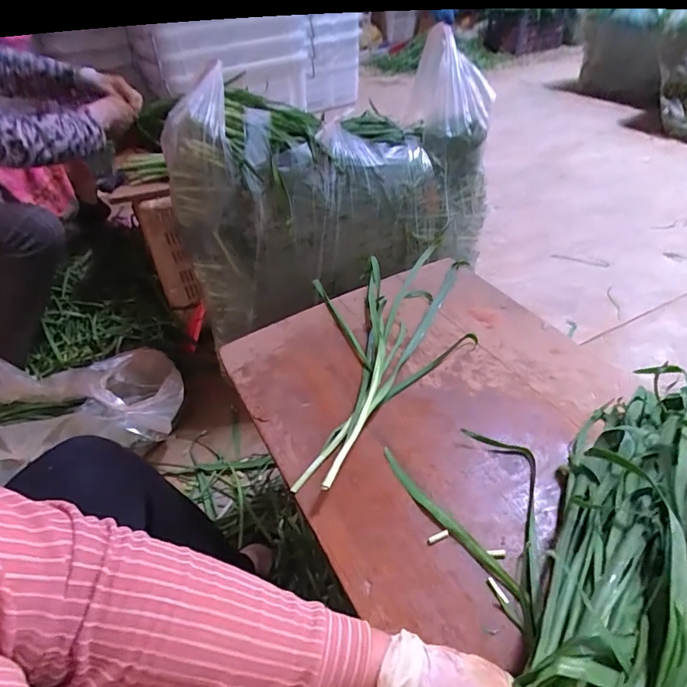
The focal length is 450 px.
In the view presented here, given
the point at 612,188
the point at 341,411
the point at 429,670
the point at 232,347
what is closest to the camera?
the point at 429,670

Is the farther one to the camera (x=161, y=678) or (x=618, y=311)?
(x=618, y=311)

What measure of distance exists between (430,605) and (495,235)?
1310 millimetres

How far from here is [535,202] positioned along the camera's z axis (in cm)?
161.7

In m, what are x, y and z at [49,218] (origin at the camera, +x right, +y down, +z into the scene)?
(-0.559, -0.237, 0.864)

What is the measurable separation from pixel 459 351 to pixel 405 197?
34.5 cm

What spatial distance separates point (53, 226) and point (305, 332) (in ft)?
1.861

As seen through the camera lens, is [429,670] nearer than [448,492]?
Yes

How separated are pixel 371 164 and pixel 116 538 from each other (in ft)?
2.306

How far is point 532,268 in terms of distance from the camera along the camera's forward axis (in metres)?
1.369

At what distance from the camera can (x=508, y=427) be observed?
52.6 cm

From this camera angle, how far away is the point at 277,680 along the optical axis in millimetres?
245

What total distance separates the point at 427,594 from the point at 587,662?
0.483 ft

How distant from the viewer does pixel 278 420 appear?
0.562 meters

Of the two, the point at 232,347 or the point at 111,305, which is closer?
the point at 232,347

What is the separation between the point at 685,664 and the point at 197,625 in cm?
29.5

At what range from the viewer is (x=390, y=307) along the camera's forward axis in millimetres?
695

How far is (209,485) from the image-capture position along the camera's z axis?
89.7cm

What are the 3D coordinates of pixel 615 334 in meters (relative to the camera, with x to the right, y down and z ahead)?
(0.684, -0.022, 1.141)

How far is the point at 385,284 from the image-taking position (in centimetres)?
74.6

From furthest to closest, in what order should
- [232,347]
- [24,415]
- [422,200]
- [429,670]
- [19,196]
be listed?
[19,196] → [24,415] → [422,200] → [232,347] → [429,670]

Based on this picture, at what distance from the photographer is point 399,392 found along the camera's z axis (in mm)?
570

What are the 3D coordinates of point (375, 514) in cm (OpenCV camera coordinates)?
(3.3, 17.4, 46.4)
